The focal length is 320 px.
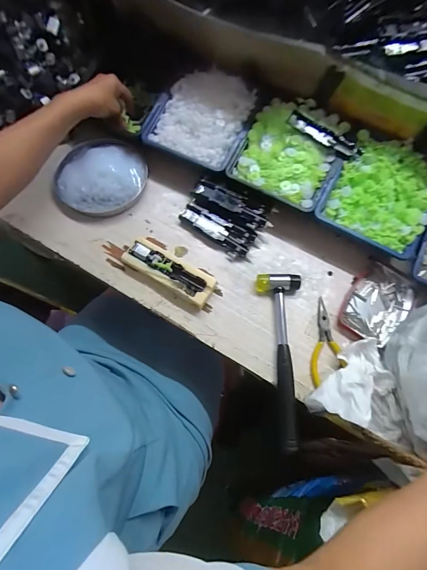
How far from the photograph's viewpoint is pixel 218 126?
0.498 meters

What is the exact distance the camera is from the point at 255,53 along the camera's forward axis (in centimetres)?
47.0

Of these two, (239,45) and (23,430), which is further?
(239,45)

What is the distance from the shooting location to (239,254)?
0.491 m

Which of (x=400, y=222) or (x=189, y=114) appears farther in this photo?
(x=189, y=114)

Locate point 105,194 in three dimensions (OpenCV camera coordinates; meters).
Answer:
(-0.174, -0.145, 0.524)

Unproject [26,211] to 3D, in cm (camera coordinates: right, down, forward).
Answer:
(-30.3, -11.8, 52.6)

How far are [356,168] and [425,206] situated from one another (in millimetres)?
109

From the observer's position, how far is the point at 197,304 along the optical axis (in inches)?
18.00

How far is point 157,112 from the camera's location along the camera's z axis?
1.739ft

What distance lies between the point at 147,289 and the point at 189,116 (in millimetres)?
279

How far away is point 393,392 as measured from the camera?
0.407 metres

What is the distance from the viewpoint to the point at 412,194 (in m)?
0.457

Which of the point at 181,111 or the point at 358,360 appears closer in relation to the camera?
the point at 358,360

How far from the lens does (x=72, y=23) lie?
560 mm

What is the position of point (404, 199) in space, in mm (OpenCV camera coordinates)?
(272, -121, 462)

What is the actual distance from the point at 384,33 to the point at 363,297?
1.140 ft

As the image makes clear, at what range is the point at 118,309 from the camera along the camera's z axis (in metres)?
0.605

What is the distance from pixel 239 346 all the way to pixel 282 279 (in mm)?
114

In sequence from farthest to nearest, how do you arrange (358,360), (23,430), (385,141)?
(385,141), (358,360), (23,430)

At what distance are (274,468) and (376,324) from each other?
58.4 cm

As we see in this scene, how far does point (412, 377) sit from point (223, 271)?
0.898 feet

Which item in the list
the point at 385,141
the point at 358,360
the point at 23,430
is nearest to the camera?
the point at 23,430
